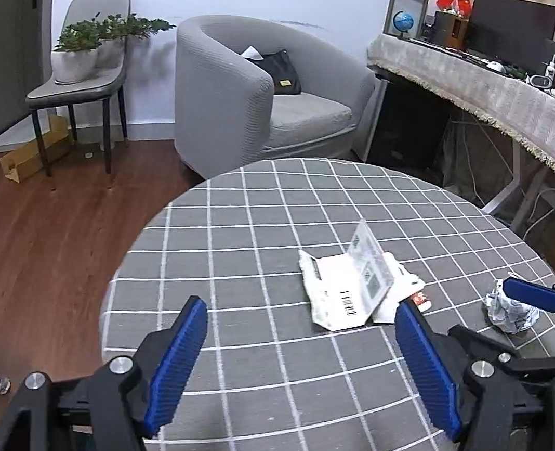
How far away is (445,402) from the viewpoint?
0.217ft

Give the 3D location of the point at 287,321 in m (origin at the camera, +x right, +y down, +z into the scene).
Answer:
(0.007, 0.071, 0.228)

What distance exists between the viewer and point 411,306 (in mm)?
106

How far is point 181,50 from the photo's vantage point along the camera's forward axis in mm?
972

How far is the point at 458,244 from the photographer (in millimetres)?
325

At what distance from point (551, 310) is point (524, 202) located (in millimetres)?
1110

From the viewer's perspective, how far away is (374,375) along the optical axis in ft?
0.641

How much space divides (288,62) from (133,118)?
869mm

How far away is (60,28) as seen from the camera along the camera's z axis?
110.4 cm

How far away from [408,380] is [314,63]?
136.1 cm

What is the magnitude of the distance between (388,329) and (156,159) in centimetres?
143.6

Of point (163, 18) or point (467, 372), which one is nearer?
point (467, 372)

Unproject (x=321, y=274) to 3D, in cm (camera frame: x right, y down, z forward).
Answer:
(3.7, 4.2, 26.8)

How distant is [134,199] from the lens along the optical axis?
1177 mm

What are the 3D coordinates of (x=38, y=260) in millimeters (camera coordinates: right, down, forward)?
(-812, 121, 854)

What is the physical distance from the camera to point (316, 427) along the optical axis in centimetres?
16.4

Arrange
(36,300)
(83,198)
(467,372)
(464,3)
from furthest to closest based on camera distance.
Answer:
(464,3)
(83,198)
(36,300)
(467,372)

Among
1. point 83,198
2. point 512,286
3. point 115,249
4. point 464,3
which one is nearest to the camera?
point 512,286

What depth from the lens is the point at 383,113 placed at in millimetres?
1479

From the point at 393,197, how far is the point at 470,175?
1368 millimetres

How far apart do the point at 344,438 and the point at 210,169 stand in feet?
3.306

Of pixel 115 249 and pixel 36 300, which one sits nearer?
pixel 36 300

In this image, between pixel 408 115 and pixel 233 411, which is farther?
pixel 408 115
